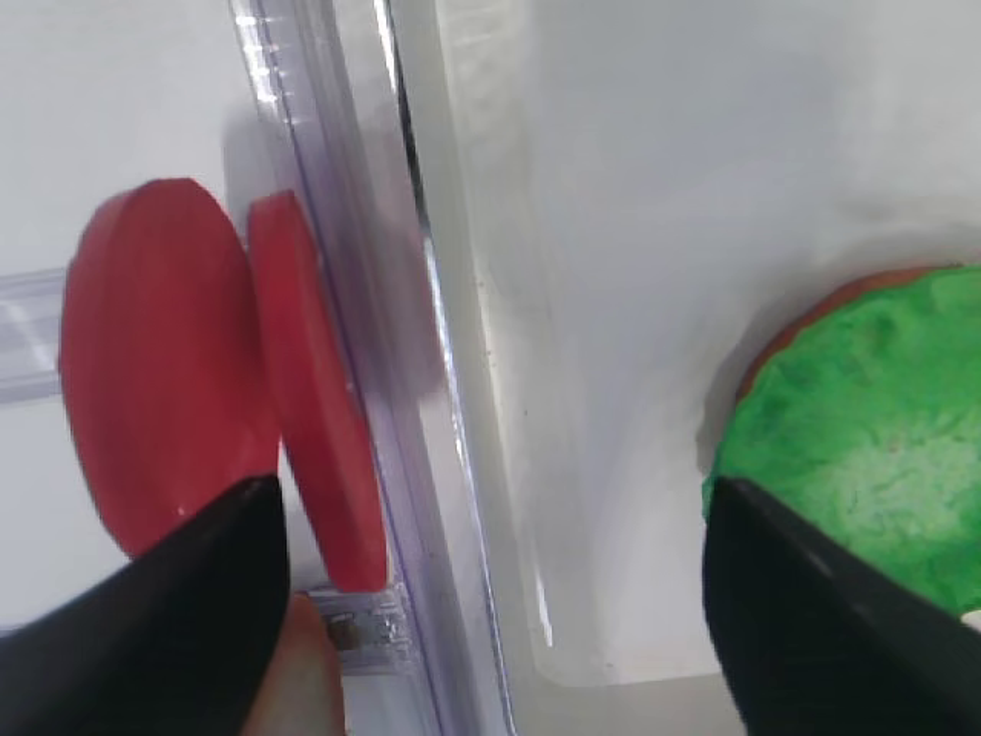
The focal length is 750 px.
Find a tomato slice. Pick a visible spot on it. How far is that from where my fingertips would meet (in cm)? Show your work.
Where the fingertips would meet: pixel (498, 506), depth ≈ 12.1 cm
Tomato slice: pixel (322, 420), depth ≈ 11.7 cm
Ahead = object depth − fingertip depth = 11.7 − 12.1 = -0.4 cm
Right of the fingertips ≈ -2.8 cm
Down from the fingertips ≈ -1.4 cm
Straight-line distance = √(ahead² + right² + down²) = √((-0.4)² + (-2.8)² + (-1.4)²) = 3.2 cm
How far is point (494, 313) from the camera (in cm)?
20.0
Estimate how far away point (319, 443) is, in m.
0.12
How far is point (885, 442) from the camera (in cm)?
19.8
